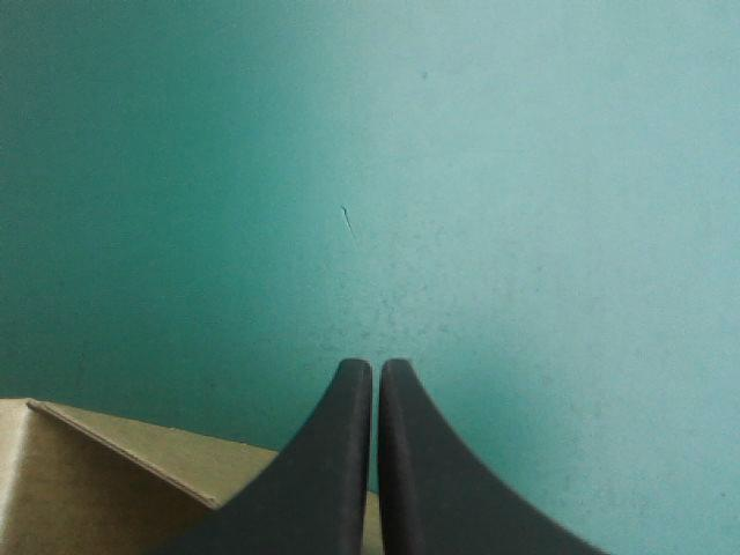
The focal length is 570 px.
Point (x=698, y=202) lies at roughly 11.0 inches from the camera.
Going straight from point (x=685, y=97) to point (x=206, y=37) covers 10.6 inches.
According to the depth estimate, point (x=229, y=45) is 13.6 inches from the camera.
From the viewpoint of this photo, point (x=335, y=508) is 2.7 inches away.
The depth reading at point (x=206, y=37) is 13.7 inches.
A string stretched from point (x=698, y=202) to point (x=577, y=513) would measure 6.2 inches.
